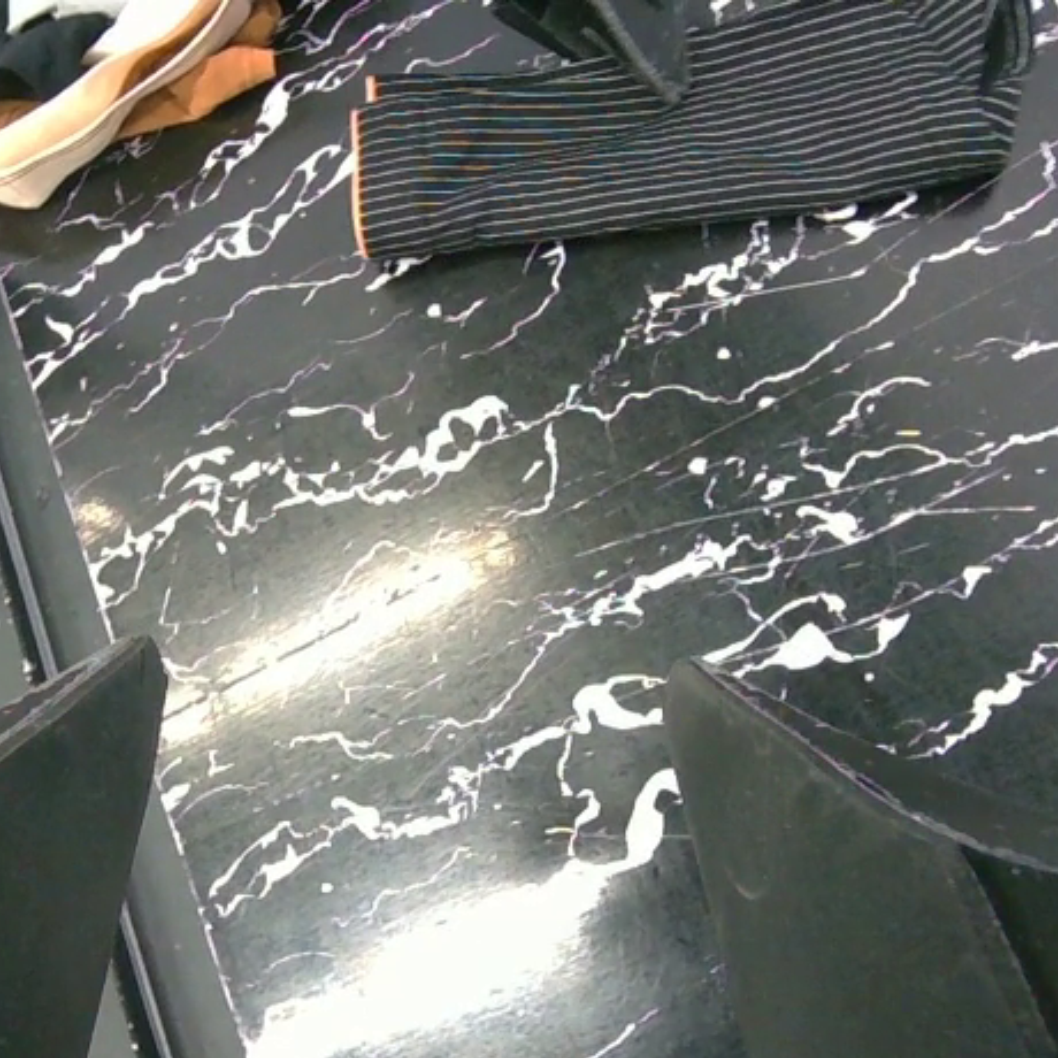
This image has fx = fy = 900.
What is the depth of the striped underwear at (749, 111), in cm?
35.6
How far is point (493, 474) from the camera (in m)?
0.374
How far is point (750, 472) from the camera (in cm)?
34.5
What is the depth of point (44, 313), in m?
0.468
